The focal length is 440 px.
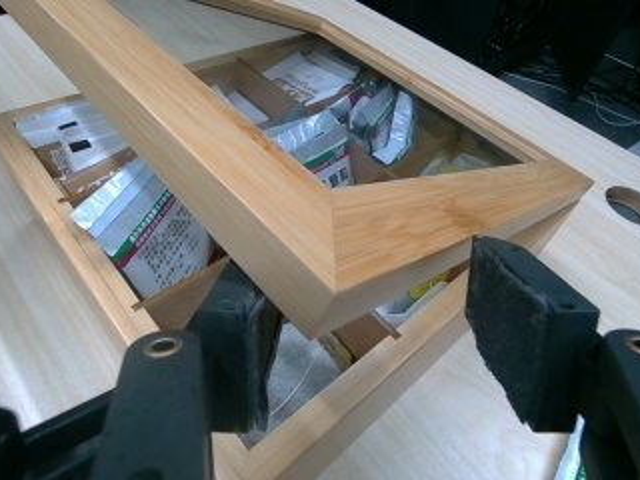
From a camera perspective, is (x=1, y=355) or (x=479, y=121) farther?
(x=479, y=121)

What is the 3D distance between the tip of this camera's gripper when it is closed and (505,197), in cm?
8.3

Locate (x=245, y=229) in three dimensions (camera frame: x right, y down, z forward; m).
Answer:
(-0.014, -0.002, 0.084)

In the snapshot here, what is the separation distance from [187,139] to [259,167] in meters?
0.016

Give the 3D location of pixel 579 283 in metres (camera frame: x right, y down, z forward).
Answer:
(0.182, 0.030, 0.297)

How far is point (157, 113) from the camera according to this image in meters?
0.099

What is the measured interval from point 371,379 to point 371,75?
8.72 inches

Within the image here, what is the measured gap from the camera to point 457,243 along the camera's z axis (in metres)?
0.108

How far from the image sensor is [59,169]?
24.1 centimetres

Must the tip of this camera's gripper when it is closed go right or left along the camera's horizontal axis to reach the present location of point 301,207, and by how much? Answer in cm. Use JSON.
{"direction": "left", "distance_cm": 1.7}

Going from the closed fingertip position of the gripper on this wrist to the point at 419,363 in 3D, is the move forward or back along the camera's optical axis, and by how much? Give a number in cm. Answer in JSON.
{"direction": "forward", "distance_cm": 8.1}

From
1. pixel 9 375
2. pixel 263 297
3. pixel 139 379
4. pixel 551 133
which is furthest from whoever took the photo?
pixel 551 133

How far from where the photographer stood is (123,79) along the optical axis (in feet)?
0.366

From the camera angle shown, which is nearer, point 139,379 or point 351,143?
point 139,379

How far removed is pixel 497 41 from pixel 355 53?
1.737 meters

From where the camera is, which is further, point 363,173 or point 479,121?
point 479,121

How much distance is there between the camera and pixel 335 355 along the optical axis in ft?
0.618

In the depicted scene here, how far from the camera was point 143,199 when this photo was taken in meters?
0.188

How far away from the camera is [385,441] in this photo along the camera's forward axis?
0.701ft

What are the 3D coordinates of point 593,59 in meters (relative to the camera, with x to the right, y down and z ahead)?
(0.952, -0.632, 1.466)

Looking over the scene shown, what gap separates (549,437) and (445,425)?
57 mm

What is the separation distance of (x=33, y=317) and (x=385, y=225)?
8.80 inches

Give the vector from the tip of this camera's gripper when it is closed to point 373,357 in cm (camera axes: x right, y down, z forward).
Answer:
(0.6, 3.7, 4.8)

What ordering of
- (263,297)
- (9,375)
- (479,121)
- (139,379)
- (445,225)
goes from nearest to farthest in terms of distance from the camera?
(139,379)
(263,297)
(445,225)
(9,375)
(479,121)

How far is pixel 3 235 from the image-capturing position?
270 mm

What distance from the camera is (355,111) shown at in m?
0.268

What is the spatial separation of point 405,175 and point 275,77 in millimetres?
129
